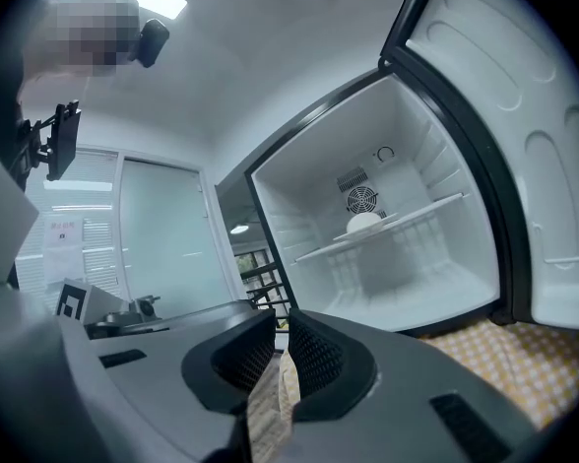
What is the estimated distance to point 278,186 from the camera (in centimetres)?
41.3

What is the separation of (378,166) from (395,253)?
245 mm

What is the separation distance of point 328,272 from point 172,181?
1.69 m

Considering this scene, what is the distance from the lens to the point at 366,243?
0.41 metres

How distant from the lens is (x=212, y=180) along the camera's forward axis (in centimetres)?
167.8

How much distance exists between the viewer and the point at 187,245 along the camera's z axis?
1202 millimetres

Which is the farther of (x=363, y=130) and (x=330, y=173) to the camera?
(x=330, y=173)

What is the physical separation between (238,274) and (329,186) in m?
1.36

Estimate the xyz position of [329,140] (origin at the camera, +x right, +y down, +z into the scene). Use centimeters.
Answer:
(9.3, -20.9, 31.1)

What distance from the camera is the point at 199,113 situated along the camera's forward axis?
1.87 m

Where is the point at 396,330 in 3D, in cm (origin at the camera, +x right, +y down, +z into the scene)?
(18.9, 17.0, 20.1)

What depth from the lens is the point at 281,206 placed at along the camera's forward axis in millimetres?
389

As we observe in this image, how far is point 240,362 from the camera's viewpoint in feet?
0.21

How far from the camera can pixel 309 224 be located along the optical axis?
482 millimetres

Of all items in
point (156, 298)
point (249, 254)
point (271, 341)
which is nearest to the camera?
point (271, 341)

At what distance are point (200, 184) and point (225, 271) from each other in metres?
1.05

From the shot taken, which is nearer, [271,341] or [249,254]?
[271,341]

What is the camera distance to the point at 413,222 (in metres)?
0.34

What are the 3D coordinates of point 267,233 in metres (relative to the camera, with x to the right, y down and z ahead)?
(-0.051, 0.006, 0.340)

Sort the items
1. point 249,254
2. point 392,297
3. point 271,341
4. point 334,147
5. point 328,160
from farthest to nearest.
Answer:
point 249,254
point 328,160
point 334,147
point 392,297
point 271,341

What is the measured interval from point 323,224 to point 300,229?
98 mm

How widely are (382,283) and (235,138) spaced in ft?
6.52

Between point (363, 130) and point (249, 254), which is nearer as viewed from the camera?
point (363, 130)
